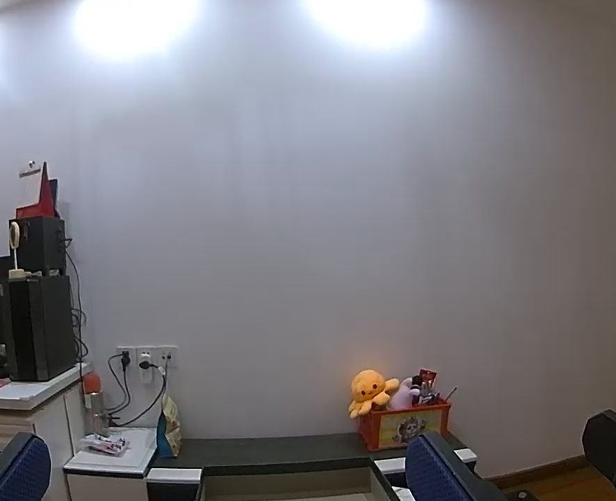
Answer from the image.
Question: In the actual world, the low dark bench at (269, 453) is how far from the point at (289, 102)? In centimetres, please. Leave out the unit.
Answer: 133.9

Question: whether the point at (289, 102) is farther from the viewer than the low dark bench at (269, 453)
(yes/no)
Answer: Yes.

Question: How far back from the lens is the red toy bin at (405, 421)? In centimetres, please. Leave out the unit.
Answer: 142.5

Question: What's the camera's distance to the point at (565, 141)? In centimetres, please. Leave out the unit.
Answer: 184.7

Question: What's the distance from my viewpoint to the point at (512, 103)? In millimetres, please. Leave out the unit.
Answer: 1817

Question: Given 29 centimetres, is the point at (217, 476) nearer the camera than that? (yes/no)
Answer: No.

